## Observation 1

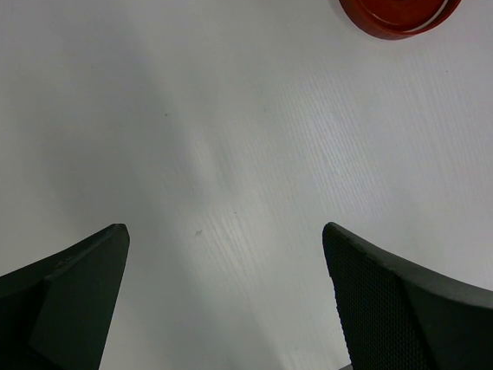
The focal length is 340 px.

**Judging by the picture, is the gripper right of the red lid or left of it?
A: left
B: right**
A

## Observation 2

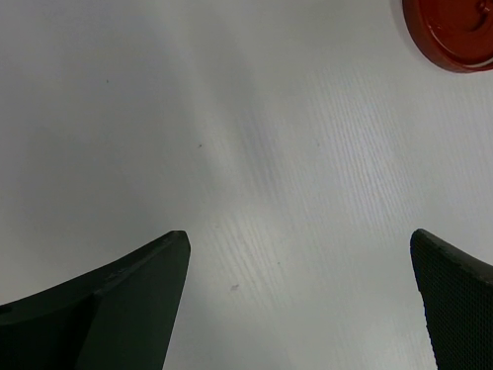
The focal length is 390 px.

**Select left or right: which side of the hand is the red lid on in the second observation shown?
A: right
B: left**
A

